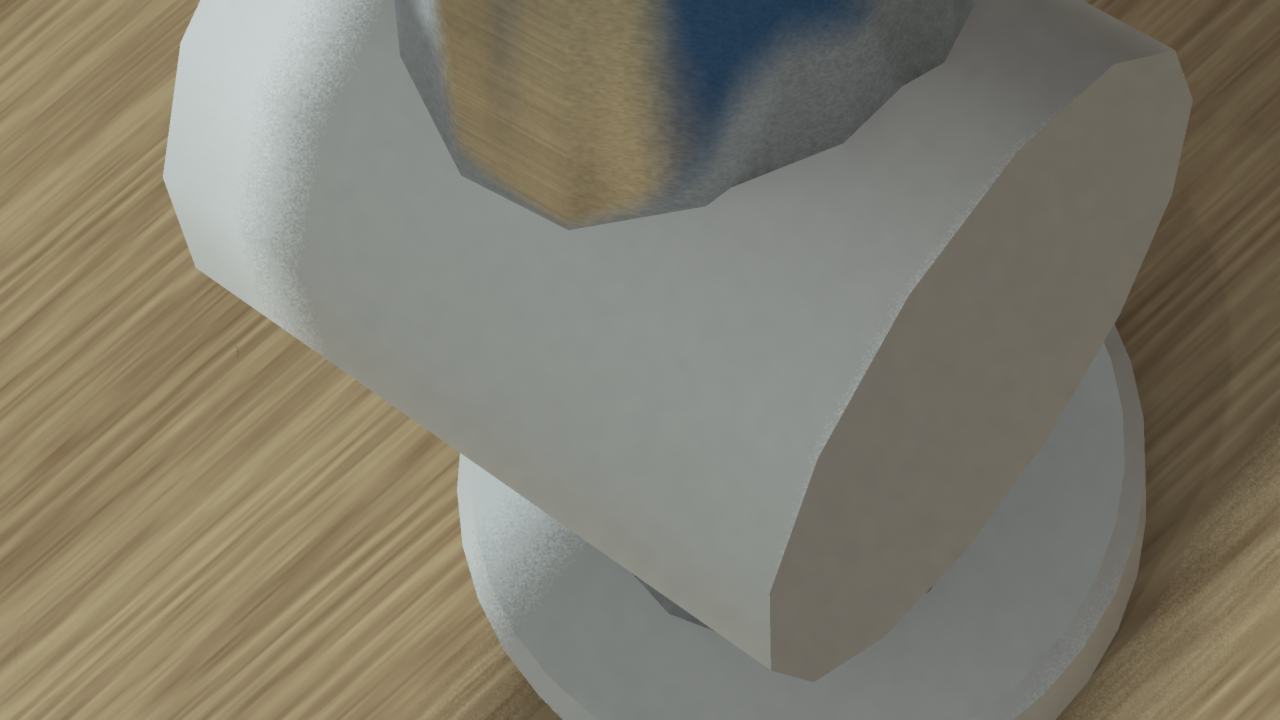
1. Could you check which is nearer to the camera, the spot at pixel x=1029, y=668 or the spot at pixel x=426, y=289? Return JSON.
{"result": "spot at pixel x=426, y=289"}
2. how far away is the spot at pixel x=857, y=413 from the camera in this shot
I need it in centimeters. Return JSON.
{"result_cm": 31.3}
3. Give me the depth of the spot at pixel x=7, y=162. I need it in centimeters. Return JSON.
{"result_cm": 59.5}
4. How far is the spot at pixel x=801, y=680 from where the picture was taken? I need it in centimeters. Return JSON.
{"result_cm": 46.9}
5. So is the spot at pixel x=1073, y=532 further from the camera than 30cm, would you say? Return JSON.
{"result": true}
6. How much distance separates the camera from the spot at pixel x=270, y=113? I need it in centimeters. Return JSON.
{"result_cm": 34.7}
